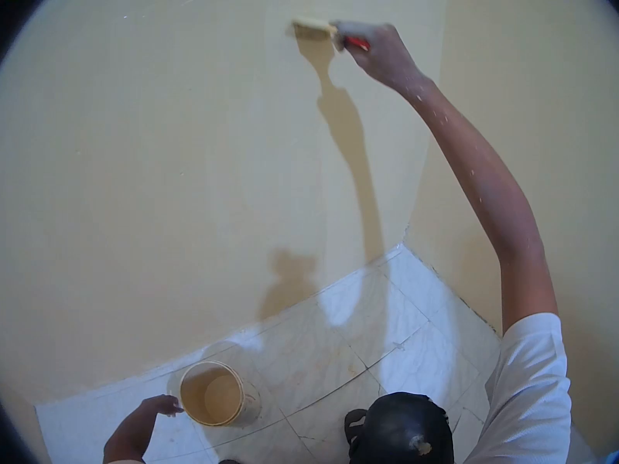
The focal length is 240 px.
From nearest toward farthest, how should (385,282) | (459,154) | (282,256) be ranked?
1. (459,154)
2. (282,256)
3. (385,282)

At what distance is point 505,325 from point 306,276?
2.044ft

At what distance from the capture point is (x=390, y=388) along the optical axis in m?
0.578

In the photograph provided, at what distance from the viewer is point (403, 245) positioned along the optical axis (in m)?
0.990

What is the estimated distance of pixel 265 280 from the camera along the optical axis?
68.4 centimetres

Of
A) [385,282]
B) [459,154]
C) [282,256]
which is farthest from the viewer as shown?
[385,282]

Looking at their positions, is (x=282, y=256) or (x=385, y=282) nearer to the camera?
(x=282, y=256)

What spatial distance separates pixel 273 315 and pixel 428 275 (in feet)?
2.068

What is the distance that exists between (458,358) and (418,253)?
47.3 cm

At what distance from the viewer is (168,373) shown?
2.046 feet

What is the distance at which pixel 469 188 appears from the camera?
249mm

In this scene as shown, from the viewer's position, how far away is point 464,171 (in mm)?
242

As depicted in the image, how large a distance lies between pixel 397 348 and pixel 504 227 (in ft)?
1.994

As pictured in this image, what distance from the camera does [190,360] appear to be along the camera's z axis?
65.9cm

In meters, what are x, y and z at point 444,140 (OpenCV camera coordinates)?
(0.169, -0.117, 0.249)

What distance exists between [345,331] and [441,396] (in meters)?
0.403

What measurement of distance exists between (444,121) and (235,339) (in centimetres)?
82.5

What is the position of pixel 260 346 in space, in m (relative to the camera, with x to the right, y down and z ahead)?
(-0.166, 0.373, 0.709)

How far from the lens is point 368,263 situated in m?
0.919

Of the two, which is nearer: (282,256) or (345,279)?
(282,256)

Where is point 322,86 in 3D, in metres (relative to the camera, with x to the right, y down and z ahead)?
(0.022, -0.283, 0.400)

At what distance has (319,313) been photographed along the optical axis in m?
0.786

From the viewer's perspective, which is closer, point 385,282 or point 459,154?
point 459,154
